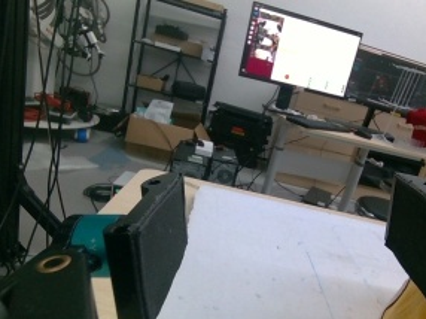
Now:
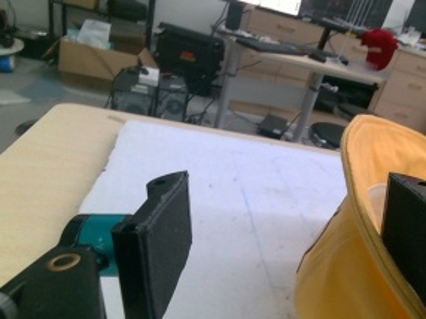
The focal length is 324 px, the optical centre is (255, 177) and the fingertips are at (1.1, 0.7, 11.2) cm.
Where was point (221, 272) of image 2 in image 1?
out of view
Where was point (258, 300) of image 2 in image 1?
out of view
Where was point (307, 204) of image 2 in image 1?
[370, 271]
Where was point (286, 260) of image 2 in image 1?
out of view
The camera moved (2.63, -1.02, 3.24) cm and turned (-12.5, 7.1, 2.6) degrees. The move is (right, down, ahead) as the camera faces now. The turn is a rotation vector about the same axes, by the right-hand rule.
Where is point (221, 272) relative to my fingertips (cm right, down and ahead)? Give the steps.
Match in image 1: out of view, so can't triangulate
Depth ≈ 21.9 cm
Right of the camera = (x − centre x) × depth / focal length = (221 − 255) × 21.9 / 324 = -2.3 cm
Down from the camera = (y − centre y) × depth / focal length = (272 − 177) × 21.9 / 324 = 6.4 cm
Offset = (right, down, depth) − fingertips = (-2.3, 6.4, 21.9) − (1.1, 0.7, 11.2) = (-3.4, 5.7, 10.7) cm
Between the fingers? no
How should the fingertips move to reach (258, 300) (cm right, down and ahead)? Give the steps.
Match in image 1: out of view, so can't triangulate
Depth ≈ 20.6 cm
Right of the camera = (x − centre x) × depth / focal length = (258 − 255) × 20.6 / 324 = 0.2 cm
Down from the camera = (y − centre y) × depth / focal length = (300 − 177) × 20.6 / 324 = 7.8 cm
Offset = (right, down, depth) − fingertips = (0.2, 7.8, 20.6) − (1.1, 0.7, 11.2) = (-0.9, 7.1, 9.4) cm
Between the fingers? no
